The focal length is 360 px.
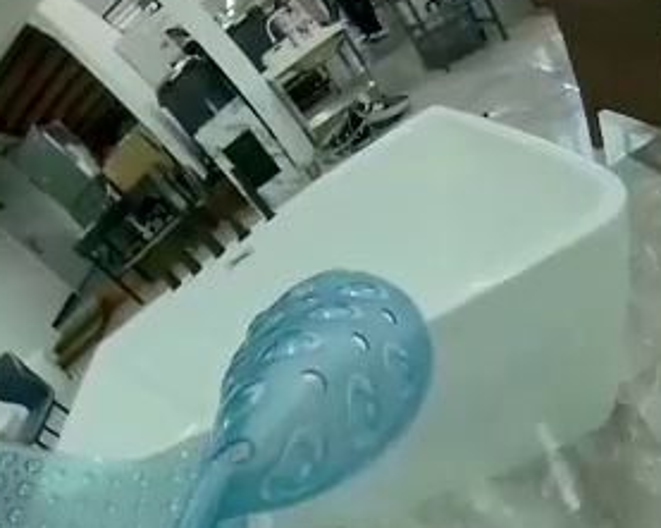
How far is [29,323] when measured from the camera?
309.3cm

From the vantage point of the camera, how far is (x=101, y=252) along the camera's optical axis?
2.90 meters

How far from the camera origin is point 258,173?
8.778 ft

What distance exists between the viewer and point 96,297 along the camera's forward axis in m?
3.04

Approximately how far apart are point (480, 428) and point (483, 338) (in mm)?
203

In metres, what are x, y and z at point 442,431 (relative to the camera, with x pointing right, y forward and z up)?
(0.187, 0.542, -0.244)

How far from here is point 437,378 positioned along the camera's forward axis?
1.568 ft

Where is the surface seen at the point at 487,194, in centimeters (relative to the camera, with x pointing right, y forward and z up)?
(21.8, 53.8, 10.0)

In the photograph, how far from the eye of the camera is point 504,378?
1.667ft

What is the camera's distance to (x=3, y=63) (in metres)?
2.39

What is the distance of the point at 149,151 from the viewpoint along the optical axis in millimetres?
2855

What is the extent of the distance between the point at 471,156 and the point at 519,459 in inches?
21.21

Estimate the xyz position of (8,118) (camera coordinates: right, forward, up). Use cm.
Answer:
(-299.6, 276.7, 176.6)

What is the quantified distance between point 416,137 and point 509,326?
46.4cm

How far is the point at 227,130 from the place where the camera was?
256.4 cm
